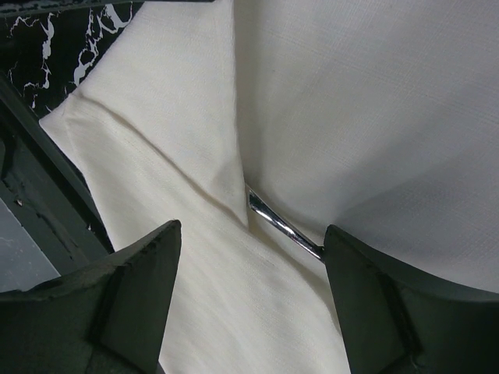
(1) Which way must you shift to be aligned with the cloth near [351, 109]: left or right?
Solution: Right
(2) How far to the side of the end effector does the shiny metal handle near [257, 204] lie in inches?
Solution: Right: 0.2 inches
(3) How far forward, along the gripper's axis, is the cloth near [351, 109] from the tips of the jaws in inches?
Solution: 0.9 inches
(4) What is the depth gap between the gripper fingertips and the shiny metal handle near [257, 204], along the approach direction only in inches?
Solution: 0.7 inches
